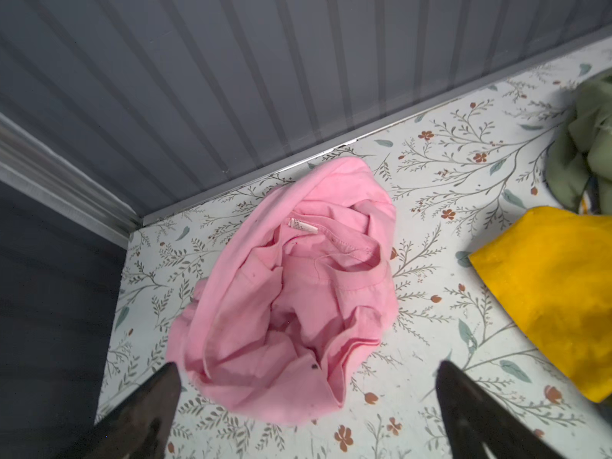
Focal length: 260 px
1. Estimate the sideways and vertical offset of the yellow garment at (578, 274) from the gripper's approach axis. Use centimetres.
22.4 cm right / 3.7 cm down
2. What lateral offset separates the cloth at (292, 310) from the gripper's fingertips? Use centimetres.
1.2 cm left
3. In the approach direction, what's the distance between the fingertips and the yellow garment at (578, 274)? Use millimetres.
108 mm
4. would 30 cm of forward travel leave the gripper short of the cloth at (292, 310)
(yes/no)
no
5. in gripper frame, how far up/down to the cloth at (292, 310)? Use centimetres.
9.1 cm down
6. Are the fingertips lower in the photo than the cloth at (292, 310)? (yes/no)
yes
